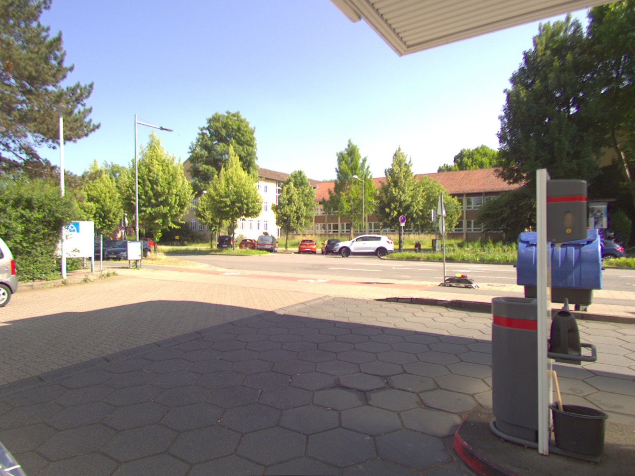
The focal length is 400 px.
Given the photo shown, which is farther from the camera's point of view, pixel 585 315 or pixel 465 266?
pixel 465 266

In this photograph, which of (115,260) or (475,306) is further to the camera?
(115,260)

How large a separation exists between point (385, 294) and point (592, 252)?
444 cm

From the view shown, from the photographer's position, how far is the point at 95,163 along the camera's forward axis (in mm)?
45112

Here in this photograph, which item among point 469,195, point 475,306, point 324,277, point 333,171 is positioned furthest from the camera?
point 469,195

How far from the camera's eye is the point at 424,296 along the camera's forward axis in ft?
32.3

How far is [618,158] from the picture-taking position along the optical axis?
128ft

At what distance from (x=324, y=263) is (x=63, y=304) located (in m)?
17.0

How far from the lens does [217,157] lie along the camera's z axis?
197 feet

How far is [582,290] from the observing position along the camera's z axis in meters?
7.25

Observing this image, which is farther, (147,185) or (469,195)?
(469,195)

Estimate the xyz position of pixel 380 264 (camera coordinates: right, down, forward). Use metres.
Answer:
(3.57, 1.49, 23.00)

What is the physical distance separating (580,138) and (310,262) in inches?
992

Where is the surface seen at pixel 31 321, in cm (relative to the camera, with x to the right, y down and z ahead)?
(-516, 147, 685)

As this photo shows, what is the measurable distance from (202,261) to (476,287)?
19237 mm

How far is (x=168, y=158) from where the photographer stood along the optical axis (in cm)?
2694

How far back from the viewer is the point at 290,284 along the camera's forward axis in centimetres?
1253

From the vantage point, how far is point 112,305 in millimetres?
8546

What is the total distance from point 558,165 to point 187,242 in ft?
160

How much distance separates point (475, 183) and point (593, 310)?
66.8 m

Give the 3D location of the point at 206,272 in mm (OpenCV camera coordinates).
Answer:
(-4973, 1519, 17486)

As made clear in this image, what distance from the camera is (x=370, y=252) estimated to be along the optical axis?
2867 cm

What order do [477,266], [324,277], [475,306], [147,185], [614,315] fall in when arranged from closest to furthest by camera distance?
[614,315], [475,306], [324,277], [477,266], [147,185]
